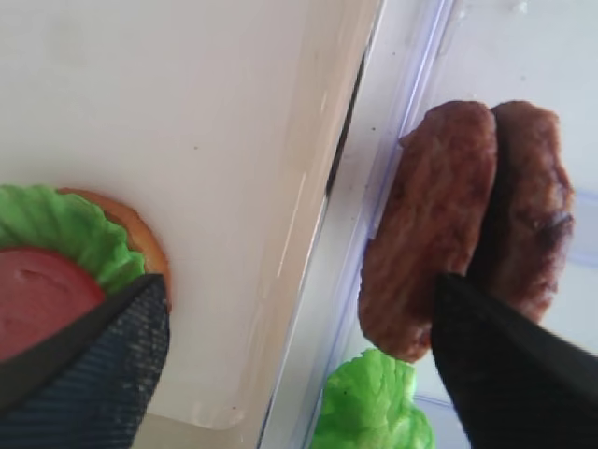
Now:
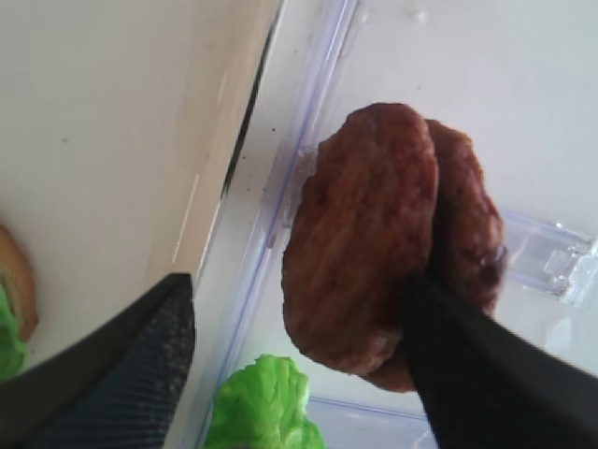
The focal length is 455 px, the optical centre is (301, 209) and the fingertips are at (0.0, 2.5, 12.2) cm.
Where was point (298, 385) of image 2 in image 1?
[404, 376]
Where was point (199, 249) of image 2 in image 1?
[303, 253]
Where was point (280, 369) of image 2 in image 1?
[386, 363]
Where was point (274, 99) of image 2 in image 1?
[373, 100]
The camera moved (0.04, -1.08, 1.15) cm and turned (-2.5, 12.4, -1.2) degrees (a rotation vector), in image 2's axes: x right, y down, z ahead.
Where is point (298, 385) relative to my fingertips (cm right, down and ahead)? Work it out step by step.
In image 1: (404, 376)
Lens distortion: small
Without the rotation = (404, 376) rotated by (2.5, -12.4, 1.2) degrees = (300, 351)
Parallax in y = 351 - 385 = -34 px
Pixels from centre = 351 - 209 = 142 px
Depth = (focal length * move down - pixels from centre * move ahead) / parallax = (455 * (-1.08) - 142 * 1.15) / (-34) = (-491.4 - 163.3) / (-34) = -654.7 / (-34) = 19.3 cm
Right of the camera = (x - centre x) * depth / focal length = (298 - 301) * 19.3 / 455 = -0.1 cm
Down from the camera = (y - centre y) * depth / focal length = (385 - 209) * 19.3 / 455 = 7.5 cm
Offset = (right, down, depth) - fingertips = (-0.1, 7.5, 19.3) - (0.0, 2.5, 12.2) = (-0.1, 5.0, 7.1) cm
Between the fingers? no
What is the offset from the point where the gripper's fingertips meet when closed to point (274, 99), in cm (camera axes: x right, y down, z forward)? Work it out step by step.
In image 1: (373, 100)
Lens distortion: small
Without the rotation = (373, 100) rotated by (2.5, -12.4, 1.2) degrees = (277, 81)
Parallax in y = 81 - 99 = -18 px
Pixels from centre = 81 - 209 = -128 px
Depth = (focal length * move down - pixels from centre * move ahead) / parallax = (455 * (-1.08) - (-128) * 1.15) / (-18) = (-491.4 - (-147.2)) / (-18) = -344.2 / (-18) = 19.1 cm
Right of the camera = (x - centre x) * depth / focal length = (274 - 301) * 19.1 / 455 = -1.1 cm
Down from the camera = (y - centre y) * depth / focal length = (99 - 209) * 19.1 / 455 = -4.6 cm
Offset = (right, down, depth) - fingertips = (-1.1, -4.6, 19.1) - (0.0, 2.5, 12.2) = (-1.1, -7.1, 6.9) cm
Between the fingers? no
